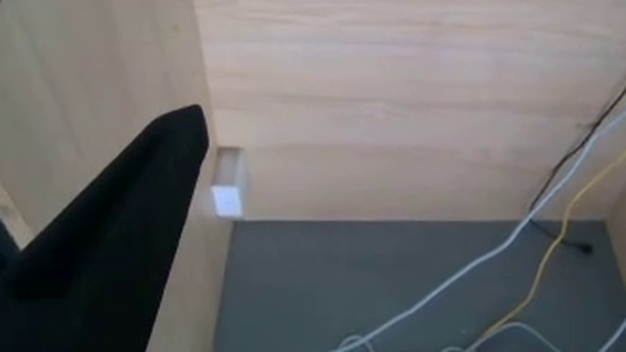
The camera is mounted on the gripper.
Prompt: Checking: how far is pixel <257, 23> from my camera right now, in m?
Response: 0.823 m

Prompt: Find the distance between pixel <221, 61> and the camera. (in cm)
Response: 87.0 cm

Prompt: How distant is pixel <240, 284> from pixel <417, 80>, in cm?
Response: 45.6 cm

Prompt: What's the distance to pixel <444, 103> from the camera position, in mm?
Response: 933 mm

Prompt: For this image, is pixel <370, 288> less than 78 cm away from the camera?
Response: no

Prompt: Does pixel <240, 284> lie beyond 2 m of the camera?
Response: no

